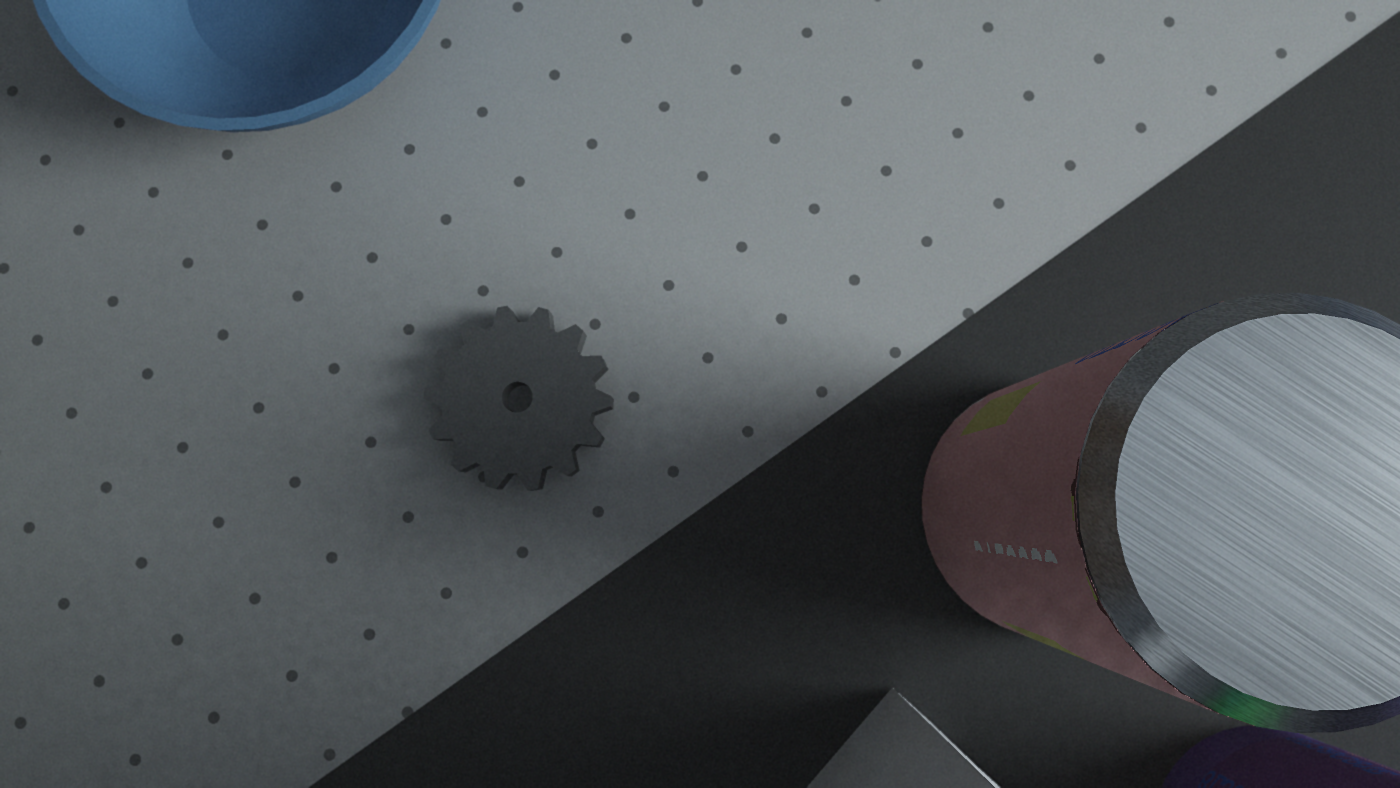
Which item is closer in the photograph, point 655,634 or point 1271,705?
point 1271,705

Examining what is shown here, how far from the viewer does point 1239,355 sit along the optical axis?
0.502 ft

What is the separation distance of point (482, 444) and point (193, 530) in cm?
8.2

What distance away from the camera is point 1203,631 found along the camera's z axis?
148mm

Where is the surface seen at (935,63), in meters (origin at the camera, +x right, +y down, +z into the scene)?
(0.066, -0.092, 0.286)

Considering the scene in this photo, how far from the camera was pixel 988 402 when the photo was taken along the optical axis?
246 millimetres

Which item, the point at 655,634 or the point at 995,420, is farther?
the point at 655,634

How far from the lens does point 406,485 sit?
0.898 feet

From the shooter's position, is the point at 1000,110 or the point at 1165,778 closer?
the point at 1165,778

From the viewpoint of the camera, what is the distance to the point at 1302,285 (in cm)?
27.8

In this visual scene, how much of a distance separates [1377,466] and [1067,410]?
1.74 inches

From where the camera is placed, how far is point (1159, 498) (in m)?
0.15

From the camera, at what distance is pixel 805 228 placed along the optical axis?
0.28 m

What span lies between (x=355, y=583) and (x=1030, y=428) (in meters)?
0.18

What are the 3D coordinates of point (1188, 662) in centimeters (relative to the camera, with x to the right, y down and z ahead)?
(7.1, 3.9, 14.9)

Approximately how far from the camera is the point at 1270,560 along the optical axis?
150mm

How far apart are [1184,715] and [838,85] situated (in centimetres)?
19.1
